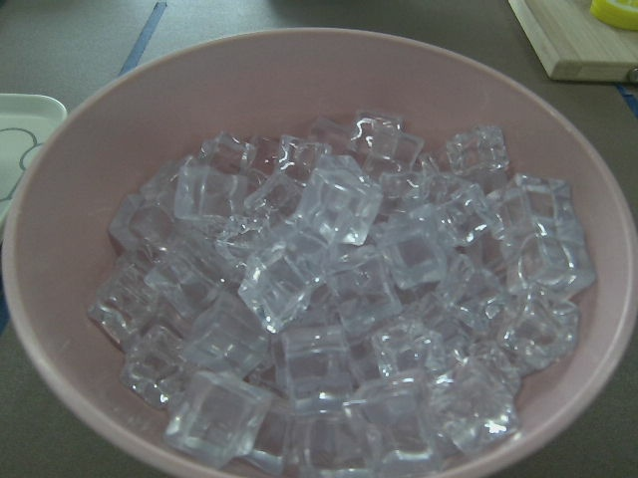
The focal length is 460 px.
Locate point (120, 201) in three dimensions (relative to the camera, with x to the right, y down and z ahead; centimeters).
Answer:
(-8.5, -1.7, 19.8)

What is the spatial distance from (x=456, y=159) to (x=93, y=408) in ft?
0.571

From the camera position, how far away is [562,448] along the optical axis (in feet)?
0.637

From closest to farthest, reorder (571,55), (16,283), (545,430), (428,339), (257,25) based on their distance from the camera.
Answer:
(545,430) → (16,283) → (428,339) → (571,55) → (257,25)

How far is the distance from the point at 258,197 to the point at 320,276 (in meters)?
0.050

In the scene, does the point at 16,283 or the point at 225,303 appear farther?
the point at 225,303

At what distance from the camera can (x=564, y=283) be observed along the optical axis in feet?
0.515

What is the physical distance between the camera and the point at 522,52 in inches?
15.89

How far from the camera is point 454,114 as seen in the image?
21.4cm

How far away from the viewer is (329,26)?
1.380ft

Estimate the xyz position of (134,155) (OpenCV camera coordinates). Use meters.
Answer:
(-0.081, -0.037, 0.202)

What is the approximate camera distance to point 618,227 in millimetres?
150

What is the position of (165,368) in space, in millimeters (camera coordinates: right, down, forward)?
(-53, 44, 160)

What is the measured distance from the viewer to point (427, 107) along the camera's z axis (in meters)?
0.219

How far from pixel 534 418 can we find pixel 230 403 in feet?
0.277

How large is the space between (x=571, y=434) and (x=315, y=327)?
124 millimetres

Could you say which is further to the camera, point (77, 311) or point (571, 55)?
point (571, 55)

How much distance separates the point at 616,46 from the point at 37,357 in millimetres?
455

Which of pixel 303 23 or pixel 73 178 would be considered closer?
pixel 73 178

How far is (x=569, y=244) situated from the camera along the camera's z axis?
0.530ft

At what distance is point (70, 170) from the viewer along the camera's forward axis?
0.173 m

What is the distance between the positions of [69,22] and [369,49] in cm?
33.3

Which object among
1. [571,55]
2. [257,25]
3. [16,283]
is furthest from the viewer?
[257,25]
